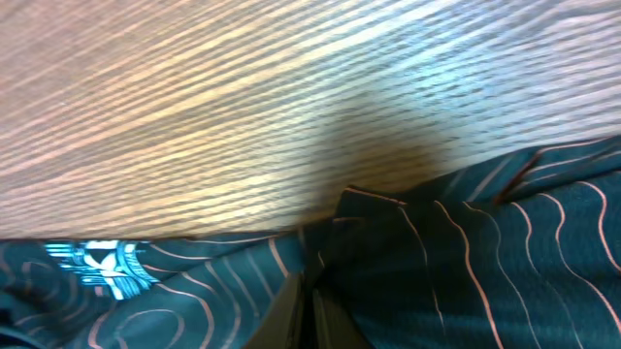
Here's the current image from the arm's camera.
**Question:** For alignment with the cloth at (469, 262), what lateral step should the arm take?
[A] right 6 cm
[B] left 6 cm
**Answer:** A

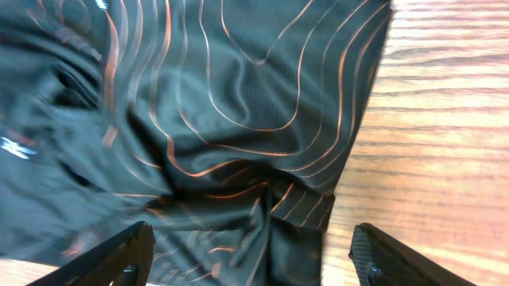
**Question:** For alignment with the black fabric at (184, 102), what lateral step should the arm take?
[A] right 4 cm
[B] left 4 cm
**Answer:** B

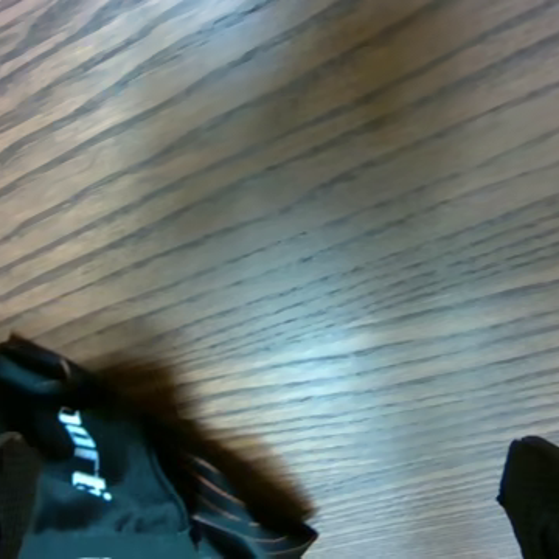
**Question:** For alignment with the black fabric at (112, 510), what lateral step should the arm take?
[A] left 6 cm
[B] right 6 cm
**Answer:** A

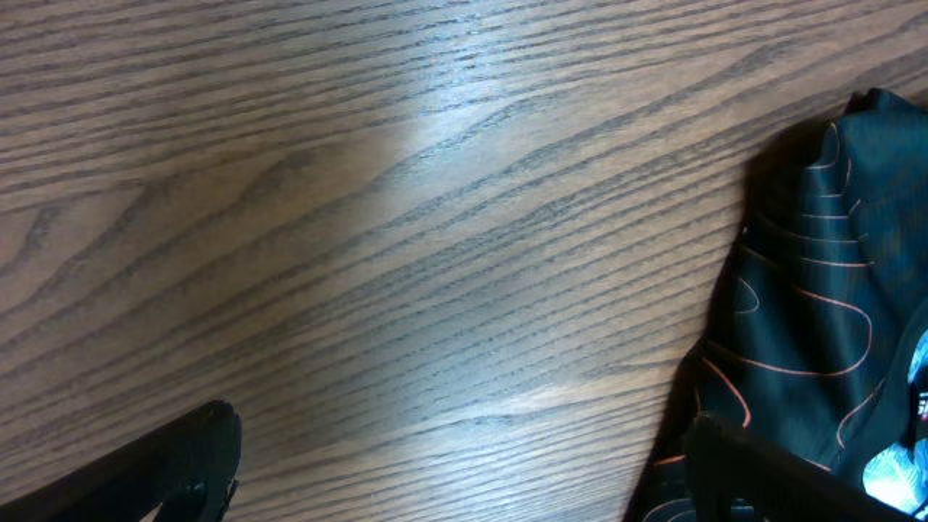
**Question:** For alignment with the black fabric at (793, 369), what lateral step should the arm take?
[A] left 14 cm
[B] right 14 cm
**Answer:** B

